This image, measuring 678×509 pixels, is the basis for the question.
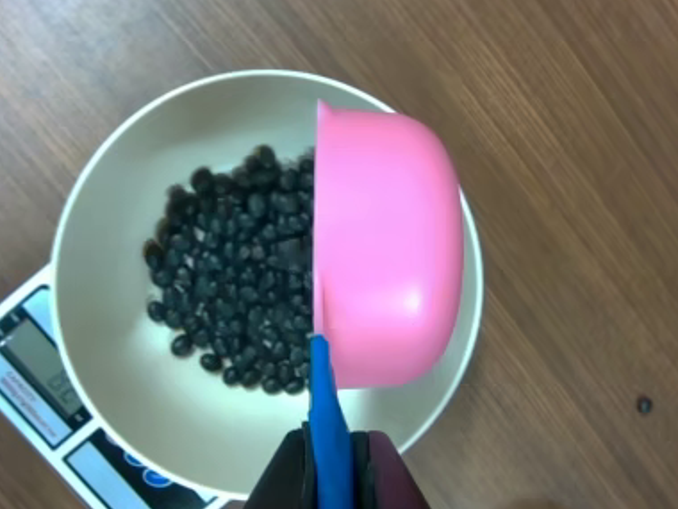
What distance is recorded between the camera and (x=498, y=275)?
0.349 m

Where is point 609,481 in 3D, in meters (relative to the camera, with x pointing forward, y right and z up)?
(0.361, 0.169, -0.142)

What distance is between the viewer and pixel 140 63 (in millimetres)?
316

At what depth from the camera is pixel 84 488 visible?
0.298 metres

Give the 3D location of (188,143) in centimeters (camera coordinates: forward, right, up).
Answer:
(25.4, -6.6, 4.9)

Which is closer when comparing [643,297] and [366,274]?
[366,274]

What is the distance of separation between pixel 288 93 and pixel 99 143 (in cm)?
13.3

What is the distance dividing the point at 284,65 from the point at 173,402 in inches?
7.56

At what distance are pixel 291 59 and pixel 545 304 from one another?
0.210 metres

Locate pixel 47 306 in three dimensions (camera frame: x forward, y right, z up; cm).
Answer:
(28.9, -14.6, -2.6)

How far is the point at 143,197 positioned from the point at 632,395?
1.028 feet

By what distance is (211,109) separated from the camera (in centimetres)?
23.7

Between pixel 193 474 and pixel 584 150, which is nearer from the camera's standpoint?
pixel 193 474

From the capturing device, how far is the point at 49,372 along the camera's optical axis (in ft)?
0.959

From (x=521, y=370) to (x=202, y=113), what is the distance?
0.240 meters

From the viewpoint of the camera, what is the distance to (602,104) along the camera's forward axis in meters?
0.358

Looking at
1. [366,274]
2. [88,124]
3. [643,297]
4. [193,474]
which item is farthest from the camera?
[643,297]

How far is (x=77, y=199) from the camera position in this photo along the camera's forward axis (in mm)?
213

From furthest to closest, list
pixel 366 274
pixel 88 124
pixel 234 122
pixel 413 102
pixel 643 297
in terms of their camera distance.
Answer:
pixel 643 297 > pixel 413 102 > pixel 88 124 > pixel 234 122 > pixel 366 274

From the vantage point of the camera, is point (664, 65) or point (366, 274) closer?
point (366, 274)

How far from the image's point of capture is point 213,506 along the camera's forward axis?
303mm

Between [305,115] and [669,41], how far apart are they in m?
0.263

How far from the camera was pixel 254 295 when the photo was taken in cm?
27.9
